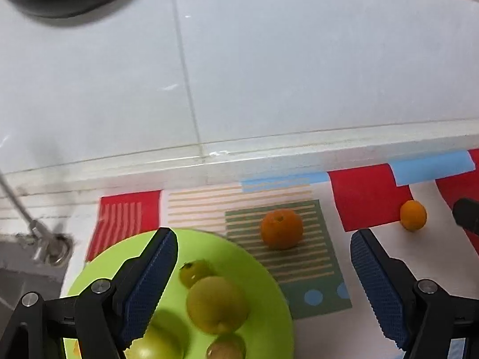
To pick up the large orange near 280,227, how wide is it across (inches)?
Somewhere near 1.6 inches.

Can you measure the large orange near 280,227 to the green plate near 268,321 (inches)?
~3.6 inches

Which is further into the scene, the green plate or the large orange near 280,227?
That would be the large orange.

